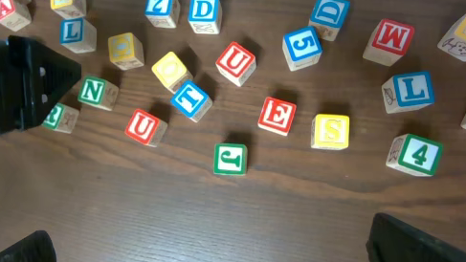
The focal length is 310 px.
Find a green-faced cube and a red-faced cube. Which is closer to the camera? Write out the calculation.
Green-faced cube: pixel (413, 156), depth ≈ 27.1 cm
Red-faced cube: pixel (277, 112), depth ≈ 30.1 cm
Comparison: 27.1 < 30.1
Closer to the camera: green-faced cube
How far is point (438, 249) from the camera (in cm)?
6.9
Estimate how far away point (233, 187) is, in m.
0.331
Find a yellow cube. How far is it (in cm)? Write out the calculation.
Pixel: (329, 125)
Opposite edges: (312, 131), (348, 131)
Apparent span = 348 − 312 = 36 px
True span ≈ 3.3 cm
Depth = focal length × true span ÷ apparent span = 310 × 3.3 ÷ 36 = 28.4 cm
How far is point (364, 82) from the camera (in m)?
0.316
